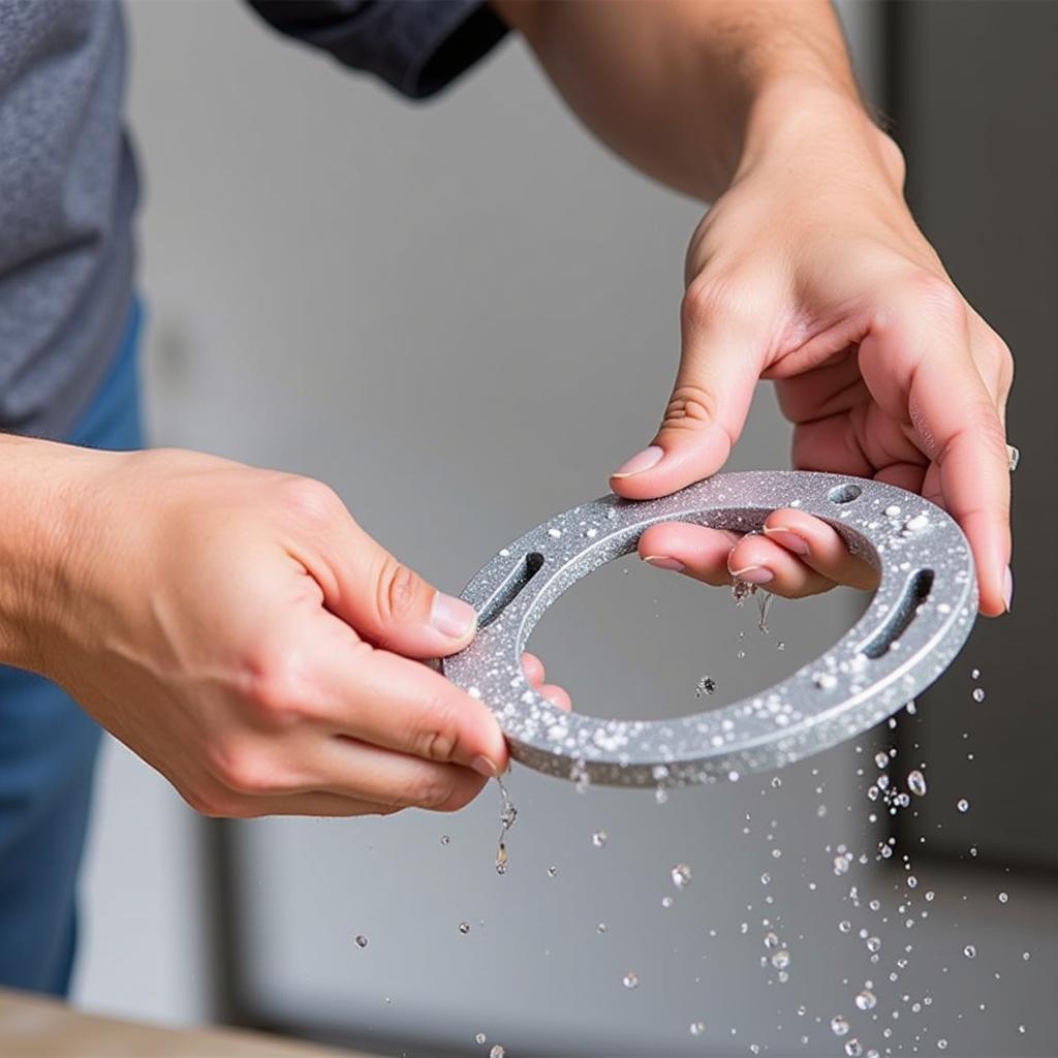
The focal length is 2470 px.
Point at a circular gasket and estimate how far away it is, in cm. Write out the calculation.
Pixel: (759, 720)
Opposite edges: (450, 678), (975, 585)
Size in the image = √((975 − 450)² + (678 − 585)²) = 533 px
Actual size ≈ 17.5 cm
Distance from the camera = focal length × actual size ÷ size in the image = 2470 × 17.5 ÷ 533 = 81.1 cm
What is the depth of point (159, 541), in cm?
81.5
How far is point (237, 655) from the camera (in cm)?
78.5
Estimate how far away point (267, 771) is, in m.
0.801
